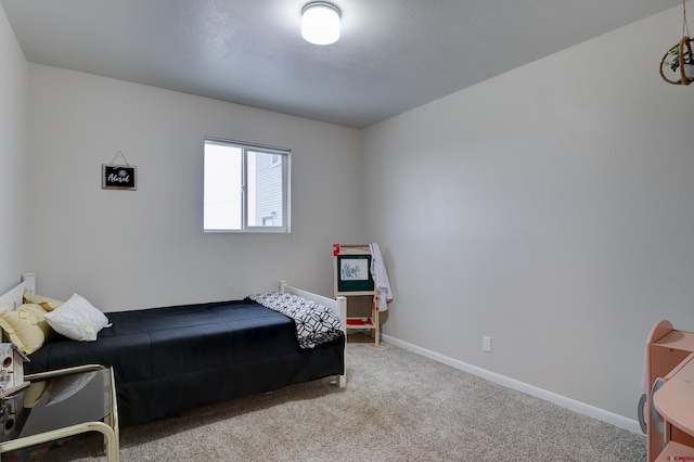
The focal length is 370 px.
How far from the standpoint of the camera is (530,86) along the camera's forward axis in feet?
9.22

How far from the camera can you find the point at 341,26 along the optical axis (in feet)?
7.59

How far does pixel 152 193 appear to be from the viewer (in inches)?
128

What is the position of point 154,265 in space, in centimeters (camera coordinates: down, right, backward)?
(30, -167, -325)

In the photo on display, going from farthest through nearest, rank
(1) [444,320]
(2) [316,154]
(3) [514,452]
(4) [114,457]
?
1. (2) [316,154]
2. (1) [444,320]
3. (3) [514,452]
4. (4) [114,457]

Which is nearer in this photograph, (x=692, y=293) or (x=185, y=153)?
(x=692, y=293)

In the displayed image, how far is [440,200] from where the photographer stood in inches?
139

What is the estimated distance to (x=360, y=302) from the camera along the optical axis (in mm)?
4477

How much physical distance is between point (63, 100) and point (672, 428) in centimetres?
413

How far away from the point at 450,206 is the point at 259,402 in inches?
89.2

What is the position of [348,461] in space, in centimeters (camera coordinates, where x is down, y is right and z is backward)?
(121, 1, -197)

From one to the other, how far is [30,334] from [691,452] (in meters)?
2.96

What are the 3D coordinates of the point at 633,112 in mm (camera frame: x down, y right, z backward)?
(-722, 1745, -2279)

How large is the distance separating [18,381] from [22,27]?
211cm

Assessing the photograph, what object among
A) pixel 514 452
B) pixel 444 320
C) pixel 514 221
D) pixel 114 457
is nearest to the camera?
pixel 114 457

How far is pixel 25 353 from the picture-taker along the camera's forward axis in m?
1.97

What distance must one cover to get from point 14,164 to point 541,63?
12.1ft

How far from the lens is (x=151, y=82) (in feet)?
10.4

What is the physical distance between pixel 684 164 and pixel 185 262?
12.0 feet

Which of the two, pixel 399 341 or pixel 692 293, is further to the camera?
pixel 399 341

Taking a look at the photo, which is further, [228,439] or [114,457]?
[228,439]

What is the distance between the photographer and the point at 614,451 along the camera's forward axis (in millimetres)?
2043

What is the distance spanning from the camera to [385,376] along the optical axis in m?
3.13
